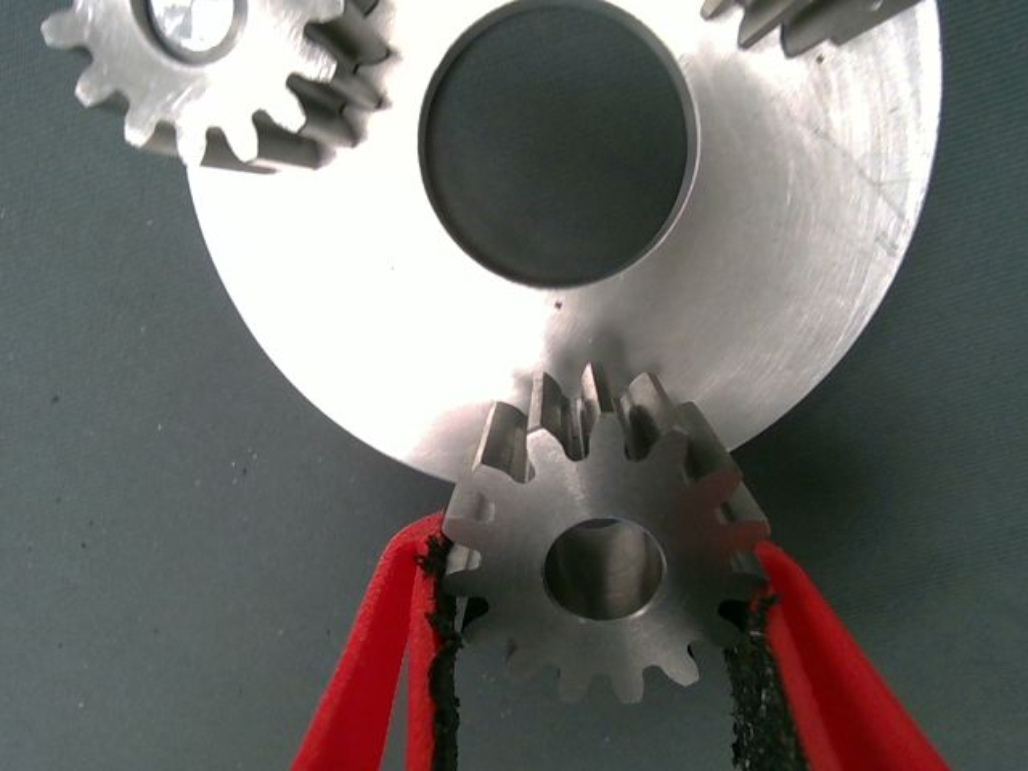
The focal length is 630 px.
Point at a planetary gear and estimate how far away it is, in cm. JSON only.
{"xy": [630, 501], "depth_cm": 7.8}
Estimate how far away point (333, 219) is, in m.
0.11
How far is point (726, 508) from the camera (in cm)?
8.1
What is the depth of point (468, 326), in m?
0.12
